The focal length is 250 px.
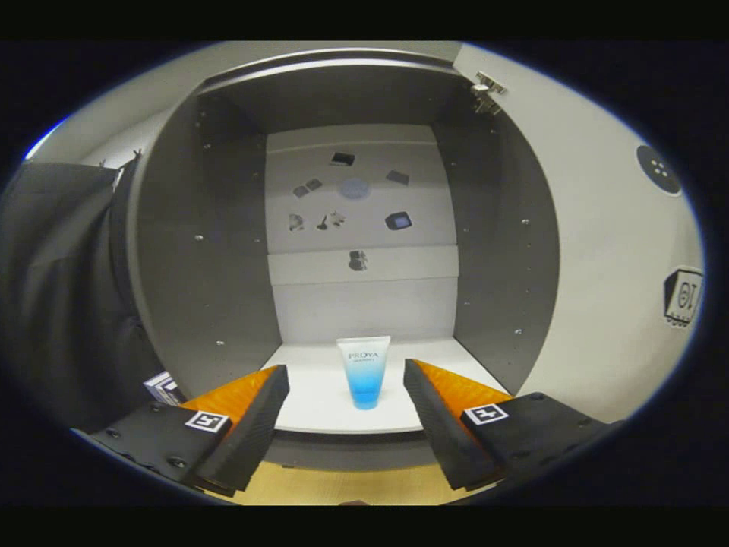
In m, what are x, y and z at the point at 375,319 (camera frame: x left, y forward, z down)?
(-0.022, 0.465, 0.100)

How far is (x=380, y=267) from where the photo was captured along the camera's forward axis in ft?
1.502

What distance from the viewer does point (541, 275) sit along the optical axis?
19.1 centimetres

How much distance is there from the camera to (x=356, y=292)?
462 mm

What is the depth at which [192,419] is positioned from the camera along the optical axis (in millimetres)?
61

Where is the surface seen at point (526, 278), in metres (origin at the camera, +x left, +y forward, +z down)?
(-0.169, 0.218, 0.004)

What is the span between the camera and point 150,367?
75.5 cm

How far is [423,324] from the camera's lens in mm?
464

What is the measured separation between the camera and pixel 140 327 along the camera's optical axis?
0.761 m

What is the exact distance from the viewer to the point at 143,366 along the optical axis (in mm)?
743

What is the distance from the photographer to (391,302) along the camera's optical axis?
1.520 feet

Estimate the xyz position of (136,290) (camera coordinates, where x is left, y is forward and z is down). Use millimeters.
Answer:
(208, 156, 15)

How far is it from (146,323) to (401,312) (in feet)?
1.340
